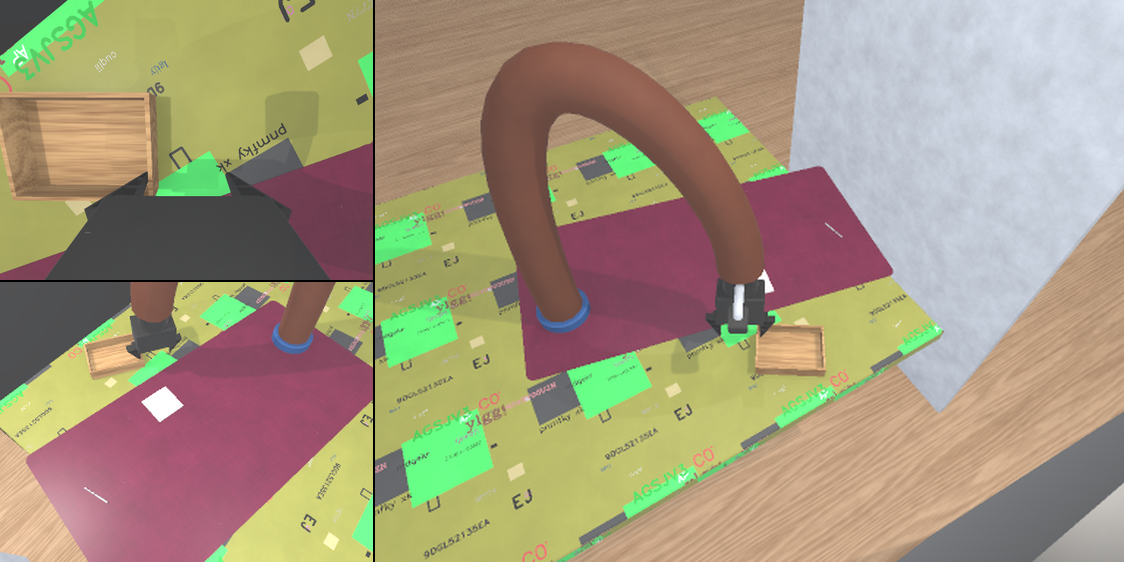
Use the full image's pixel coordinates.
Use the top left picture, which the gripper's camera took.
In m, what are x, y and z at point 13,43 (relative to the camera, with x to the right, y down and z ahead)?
(-0.426, -0.238, 0.365)

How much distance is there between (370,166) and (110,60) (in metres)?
0.251

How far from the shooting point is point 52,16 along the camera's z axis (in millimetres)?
118

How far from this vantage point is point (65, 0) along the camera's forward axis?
1.140 ft

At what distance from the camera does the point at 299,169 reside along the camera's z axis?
138 mm

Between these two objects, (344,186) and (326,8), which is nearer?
(326,8)

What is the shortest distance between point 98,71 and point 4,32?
437mm

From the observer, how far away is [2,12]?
11.85 inches

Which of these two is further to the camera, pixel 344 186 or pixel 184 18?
pixel 344 186

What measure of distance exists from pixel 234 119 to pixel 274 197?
0.280 ft

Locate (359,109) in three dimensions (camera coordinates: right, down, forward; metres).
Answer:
(0.150, -0.026, 0.129)

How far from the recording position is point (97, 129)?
13.1cm

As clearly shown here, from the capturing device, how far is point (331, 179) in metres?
0.140

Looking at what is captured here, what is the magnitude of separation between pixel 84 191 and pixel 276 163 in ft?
0.572

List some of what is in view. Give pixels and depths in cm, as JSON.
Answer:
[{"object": "tray", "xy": [77, 144], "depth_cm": 13.3}]

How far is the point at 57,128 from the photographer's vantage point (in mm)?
131

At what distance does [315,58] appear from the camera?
12.2cm
